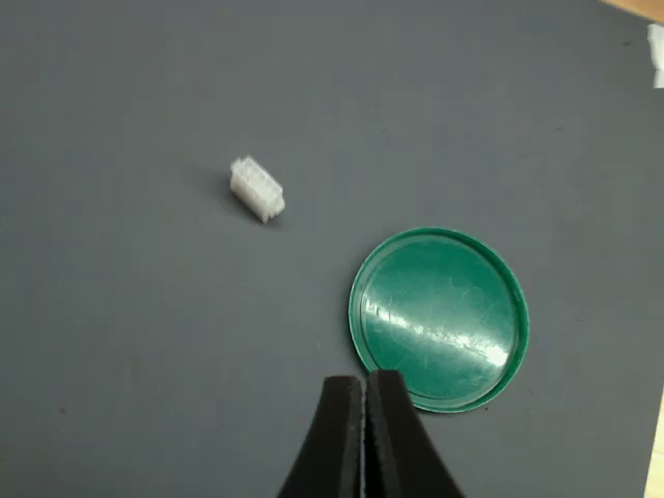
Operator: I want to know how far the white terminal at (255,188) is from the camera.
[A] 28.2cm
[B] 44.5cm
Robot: [A]
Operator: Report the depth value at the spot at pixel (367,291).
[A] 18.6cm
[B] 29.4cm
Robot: [B]
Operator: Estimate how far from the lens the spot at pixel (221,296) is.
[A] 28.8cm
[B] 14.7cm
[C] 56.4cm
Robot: [A]
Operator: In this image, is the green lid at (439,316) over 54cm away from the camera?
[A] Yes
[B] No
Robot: [B]
